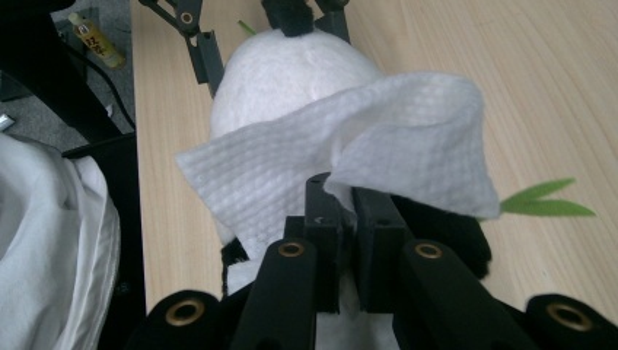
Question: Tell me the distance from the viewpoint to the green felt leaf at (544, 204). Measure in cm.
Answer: 23.0

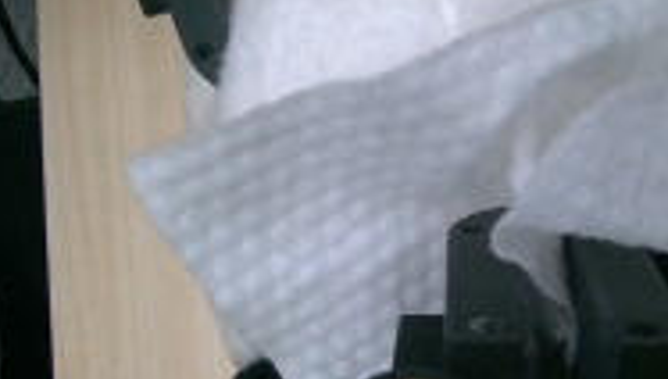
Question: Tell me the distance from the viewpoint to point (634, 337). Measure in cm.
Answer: 7.1

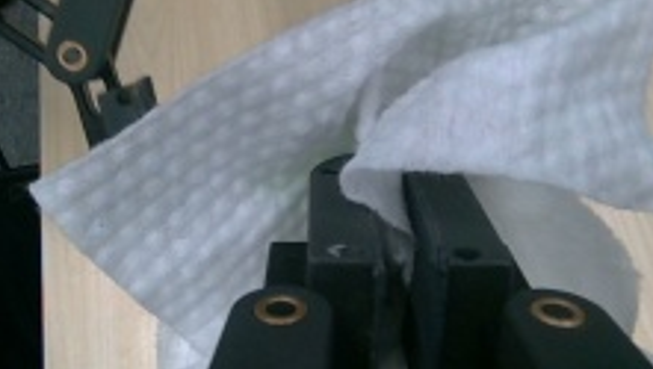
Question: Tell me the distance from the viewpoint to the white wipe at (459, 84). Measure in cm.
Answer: 9.8

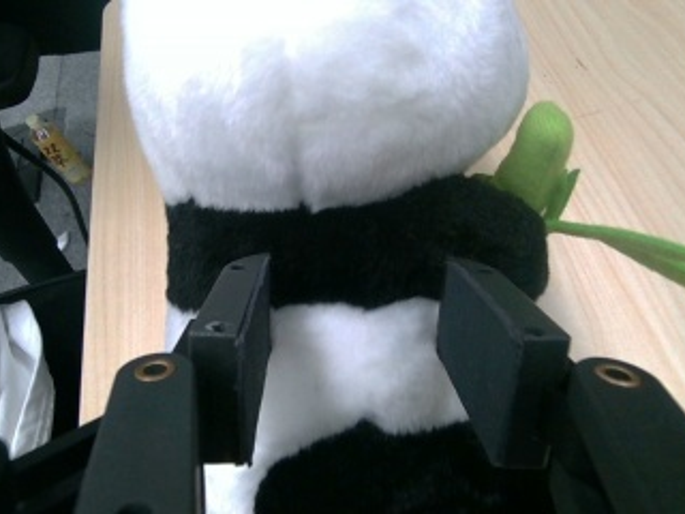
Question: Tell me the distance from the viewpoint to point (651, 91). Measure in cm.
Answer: 31.0

